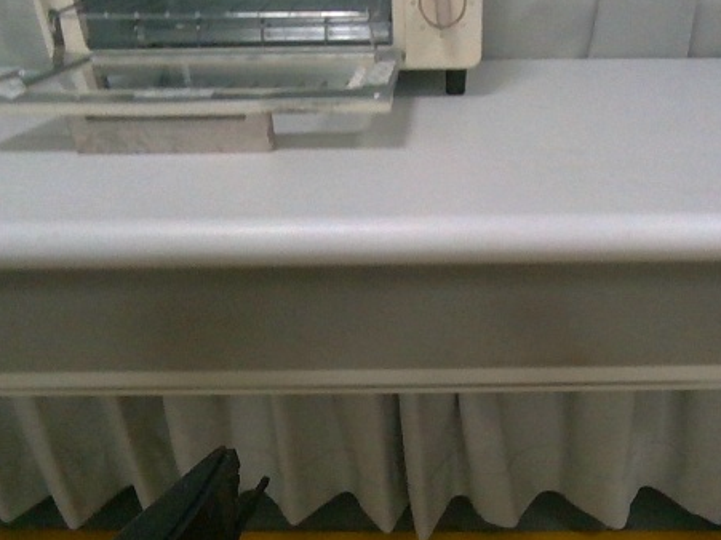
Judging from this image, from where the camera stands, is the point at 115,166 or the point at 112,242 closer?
the point at 112,242

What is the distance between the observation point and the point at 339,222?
34.6 cm

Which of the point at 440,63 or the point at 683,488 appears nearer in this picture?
the point at 440,63

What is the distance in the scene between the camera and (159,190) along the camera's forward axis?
0.391m

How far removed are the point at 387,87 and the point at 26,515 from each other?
938 mm

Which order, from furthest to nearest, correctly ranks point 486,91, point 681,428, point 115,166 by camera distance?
point 681,428 > point 486,91 > point 115,166

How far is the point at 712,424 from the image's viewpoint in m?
0.783

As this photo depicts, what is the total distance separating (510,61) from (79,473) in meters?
0.816

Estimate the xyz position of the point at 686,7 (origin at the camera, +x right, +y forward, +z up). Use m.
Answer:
(0.336, 0.639, 0.272)

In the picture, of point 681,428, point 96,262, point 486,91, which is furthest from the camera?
point 681,428

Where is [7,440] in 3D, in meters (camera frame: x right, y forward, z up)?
(-0.512, 0.957, -0.249)

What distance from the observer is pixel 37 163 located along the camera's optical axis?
0.441 metres

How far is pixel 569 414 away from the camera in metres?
0.856

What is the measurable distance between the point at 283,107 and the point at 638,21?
0.436 metres

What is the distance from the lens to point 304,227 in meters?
0.342

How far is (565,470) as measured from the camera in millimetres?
898

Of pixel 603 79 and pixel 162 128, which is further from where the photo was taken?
pixel 603 79

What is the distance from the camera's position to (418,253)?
31.9 centimetres

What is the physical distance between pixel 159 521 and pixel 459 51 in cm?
47.1

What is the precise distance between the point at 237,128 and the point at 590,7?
1.381 ft

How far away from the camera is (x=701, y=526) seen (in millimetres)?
895

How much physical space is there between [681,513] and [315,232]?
2.828 feet

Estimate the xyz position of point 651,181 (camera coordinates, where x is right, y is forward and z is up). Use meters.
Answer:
(0.182, 0.387, 0.056)
